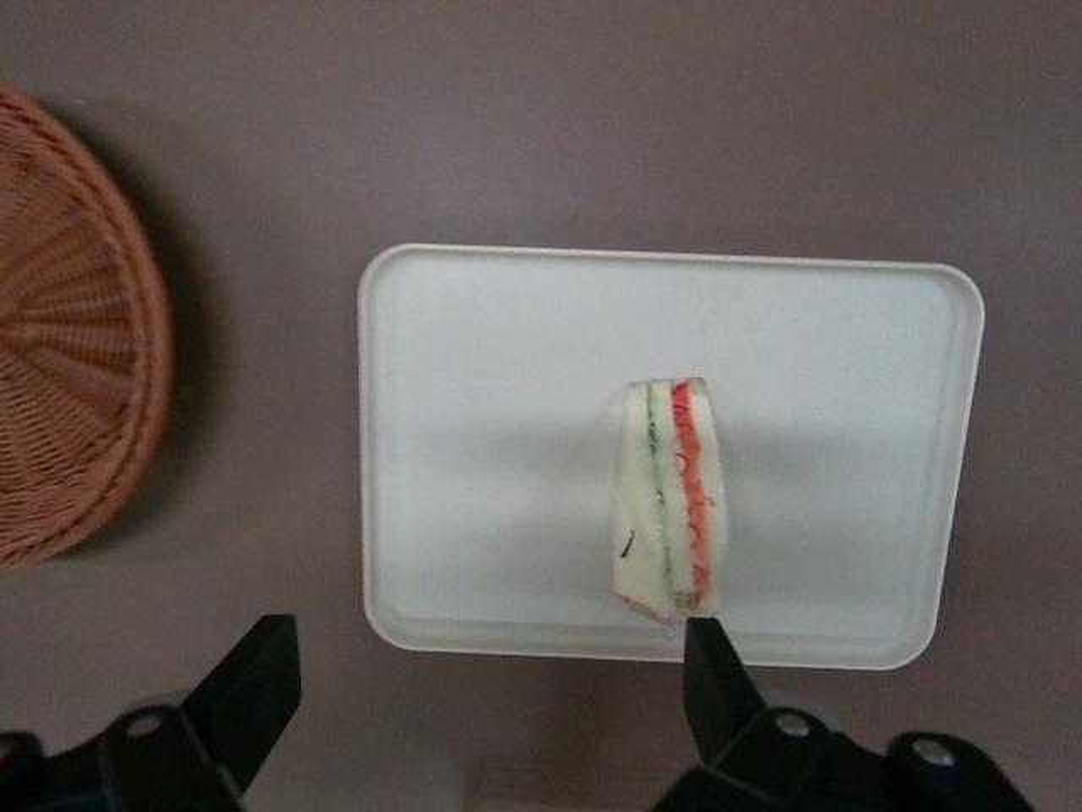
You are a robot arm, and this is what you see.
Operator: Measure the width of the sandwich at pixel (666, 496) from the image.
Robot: My estimate is 7.0 centimeters.
